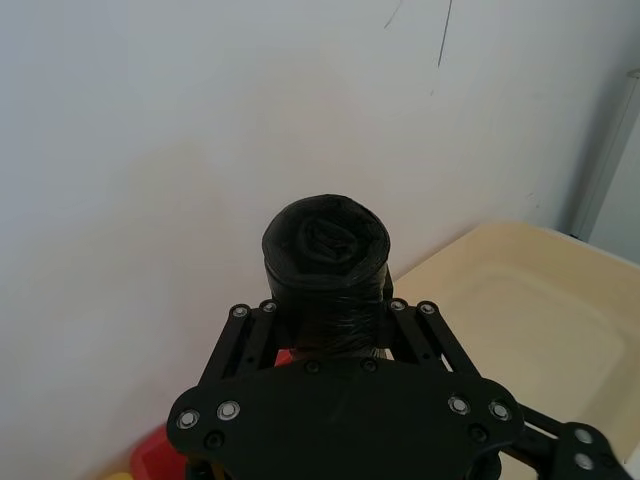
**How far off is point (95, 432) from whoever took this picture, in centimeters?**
31.2 centimeters.

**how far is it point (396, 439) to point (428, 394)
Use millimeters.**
17 millimeters.

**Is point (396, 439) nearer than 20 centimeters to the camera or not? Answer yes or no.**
Yes.

